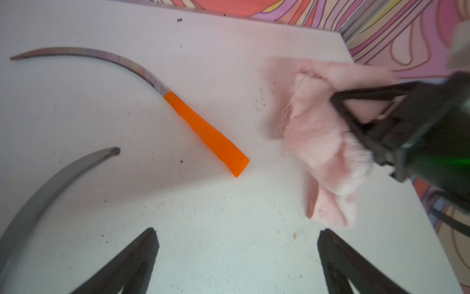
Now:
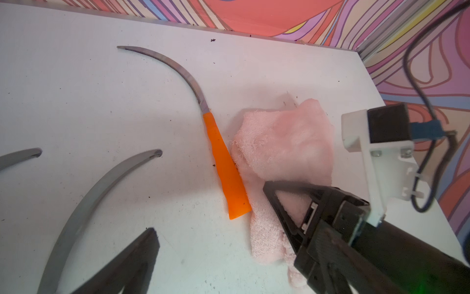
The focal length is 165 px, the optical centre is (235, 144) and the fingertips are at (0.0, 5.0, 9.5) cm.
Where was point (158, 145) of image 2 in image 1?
[115, 142]
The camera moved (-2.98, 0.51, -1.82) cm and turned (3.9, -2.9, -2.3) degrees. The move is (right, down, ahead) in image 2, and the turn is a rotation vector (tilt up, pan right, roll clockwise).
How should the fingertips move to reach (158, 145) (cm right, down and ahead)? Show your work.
Match in image 1: (115, 142)
Lens distortion: small
Without the rotation = (115, 142) rotated by (-3.9, 2.9, 2.3) degrees = (127, 149)
Disparity in x = 127 − 158 = -31 px
Pixels from centre = 127 − 235 = -108 px
Depth = (focal length × move right − pixels from centre × move ahead) / disparity = (165 × (-2.98) − (-108) × (-1.82)) / (-31) = (-491.7 − 196.56) / (-31) = -688.26 / (-31) = 22.2 cm
Right of the camera ≈ -10.5 cm
Down from the camera ≈ 0.2 cm
Offset = (right, down, depth) − fingertips = (-10.5, 0.2, 22.2) − (0.0, 5.0, 9.5) = (-10.5, -4.8, 12.7) cm
Would the fingertips close on that exact spot? no
